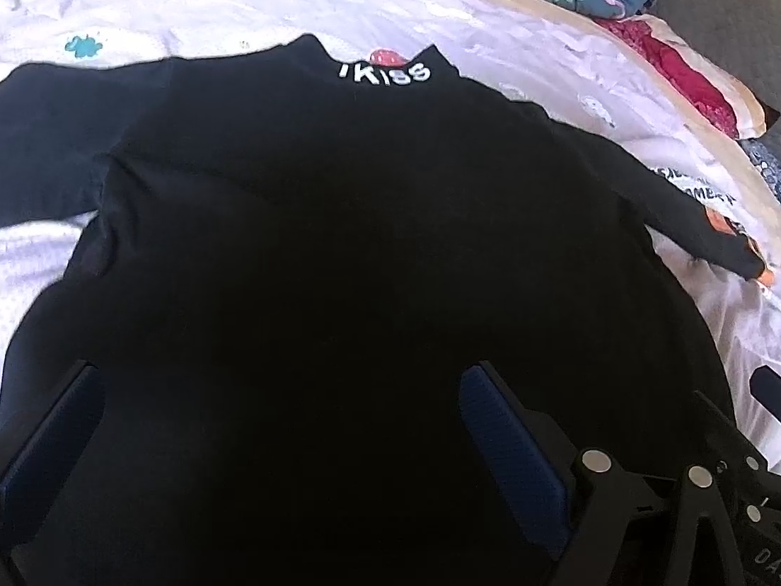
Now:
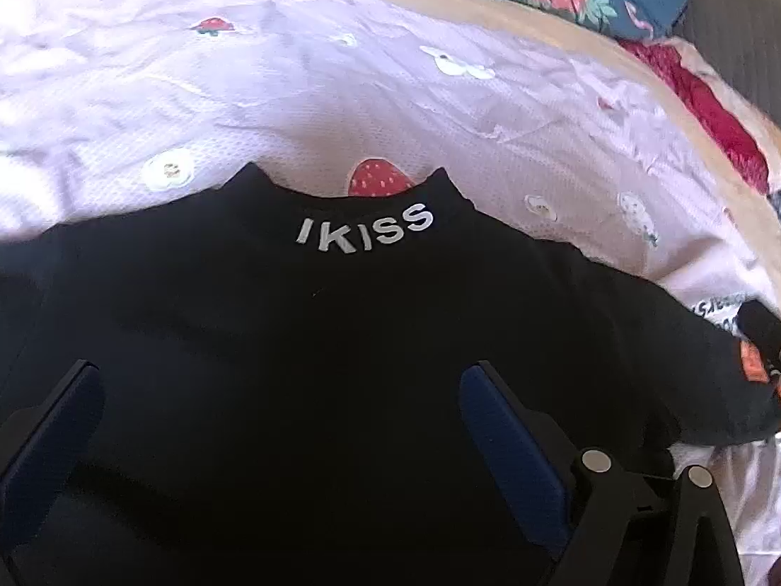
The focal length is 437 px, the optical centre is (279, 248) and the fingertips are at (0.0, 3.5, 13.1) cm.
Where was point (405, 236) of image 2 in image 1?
[411, 82]
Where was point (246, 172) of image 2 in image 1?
[304, 37]
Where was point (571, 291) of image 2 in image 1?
[539, 125]
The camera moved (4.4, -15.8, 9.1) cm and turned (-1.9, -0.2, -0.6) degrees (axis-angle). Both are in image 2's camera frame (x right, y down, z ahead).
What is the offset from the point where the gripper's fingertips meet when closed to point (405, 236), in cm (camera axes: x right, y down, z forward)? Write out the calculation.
Same point in image 1: (411, 82)
Lens distortion: too large to triangulate
Depth by eye ≈ 27.3 cm
Right of the camera ≈ 8.1 cm
Down from the camera ≈ -0.8 cm
From the fingertips = (right, down, depth) - fingertips = (8.1, -0.8, 27.3) - (0.0, 3.5, 13.1) = (8.1, -4.3, 14.2) cm
If I closed now, would that point be between the fingertips? no
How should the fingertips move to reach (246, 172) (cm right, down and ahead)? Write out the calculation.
Same point in image 1: (304, 37)
Lens distortion: too large to triangulate
Depth by eye ≈ 27.0 cm
Right of the camera = (x - centre x) · depth / focal length = (246 - 279) · 27.0 / 437 = -2.0 cm
Down from the camera = (y - centre y) · depth / focal length = (172 - 248) · 27.0 / 437 = -4.7 cm
From the fingertips = (right, down, depth) - fingertips = (-2.0, -4.7, 27.0) - (0.0, 3.5, 13.1) = (-2.0, -8.2, 13.9) cm
If I closed now, would that point be between the fingertips? no
